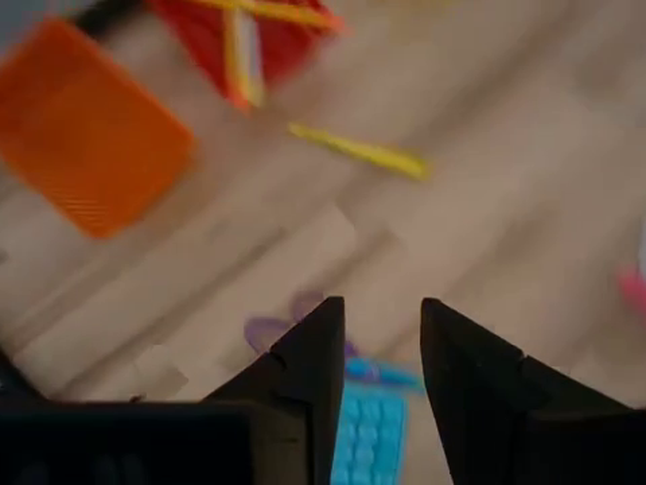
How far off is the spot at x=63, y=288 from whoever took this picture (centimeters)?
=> 39.4 cm
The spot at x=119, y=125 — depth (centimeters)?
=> 39.9 cm
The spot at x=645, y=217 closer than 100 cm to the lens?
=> Yes
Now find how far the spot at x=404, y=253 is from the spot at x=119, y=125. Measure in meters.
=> 0.284 m
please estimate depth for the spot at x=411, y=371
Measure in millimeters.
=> 409 mm
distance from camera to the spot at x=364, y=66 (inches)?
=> 16.3 in
